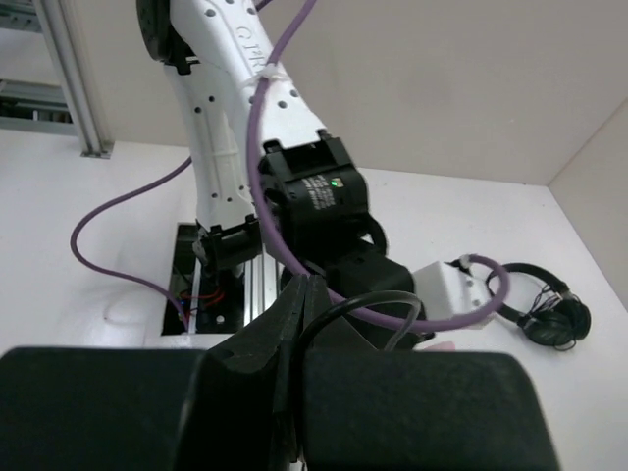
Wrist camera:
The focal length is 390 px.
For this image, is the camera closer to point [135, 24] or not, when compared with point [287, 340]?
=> no
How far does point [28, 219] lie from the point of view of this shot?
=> 60.3 centimeters
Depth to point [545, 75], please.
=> 73.0 centimeters
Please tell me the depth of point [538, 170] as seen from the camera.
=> 93.3 centimeters
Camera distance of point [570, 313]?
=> 64.4 centimeters
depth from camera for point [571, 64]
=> 71.7 centimeters
